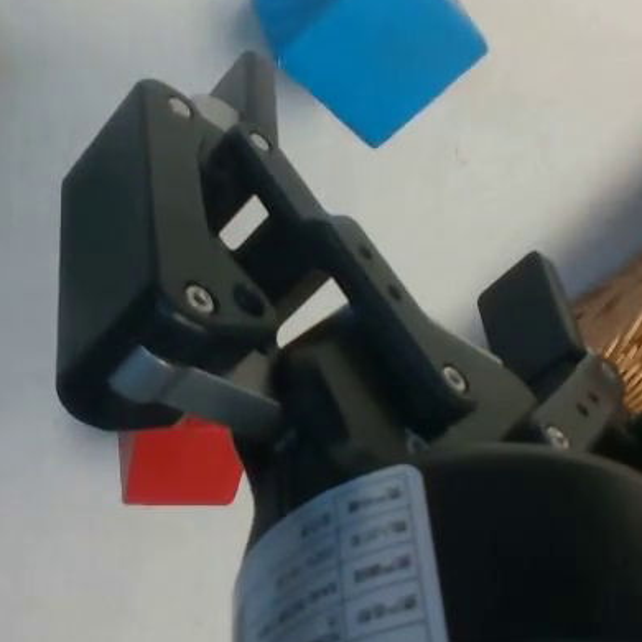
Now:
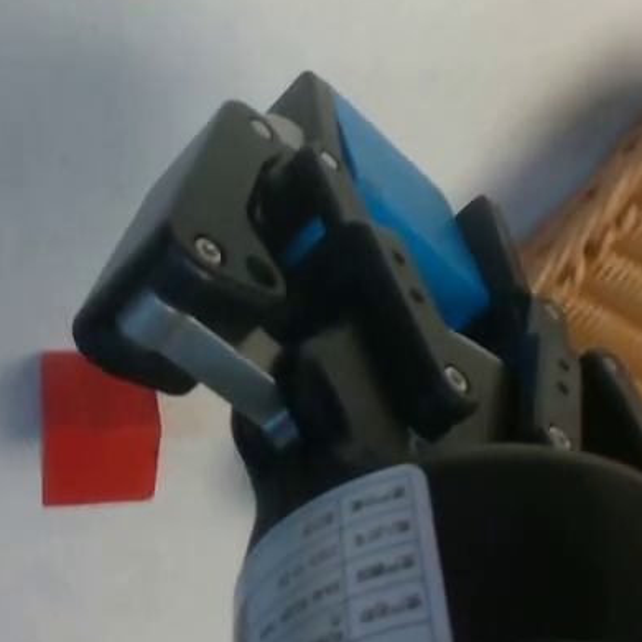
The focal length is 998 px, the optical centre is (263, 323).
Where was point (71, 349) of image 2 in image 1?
hidden
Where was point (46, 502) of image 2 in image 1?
[130, 497]
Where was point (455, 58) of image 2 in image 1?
[587, 73]
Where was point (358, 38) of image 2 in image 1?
[495, 46]
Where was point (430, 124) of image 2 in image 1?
[552, 138]
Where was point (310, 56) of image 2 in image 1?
hidden
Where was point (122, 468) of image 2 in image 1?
[210, 467]
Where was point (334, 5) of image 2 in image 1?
[478, 11]
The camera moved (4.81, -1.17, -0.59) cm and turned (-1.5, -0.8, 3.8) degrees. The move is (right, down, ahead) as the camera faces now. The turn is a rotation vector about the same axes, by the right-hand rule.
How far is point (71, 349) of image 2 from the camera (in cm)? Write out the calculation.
In image 1: hidden, so can't triangulate
Depth by eye: about 44.6 cm
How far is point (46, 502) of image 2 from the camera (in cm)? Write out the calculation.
In image 1: (130, 497)
Lens distortion: small
Corrected for the turn = (130, 497) rotated by (1.5, 0.8, -3.8) degrees = (156, 478)
Parallax in x = 156 - 46 = 110 px
Pixels from centre = 156 - 263 = -107 px
Depth = (focal length * move right - pixels from centre * move ahead) / parallax = (998 * 4.81 - (-107) * (-0.59)) / 110 = (4800.38 - 63.13) / 110 = 4737.25 / 110 = 43.1 cm
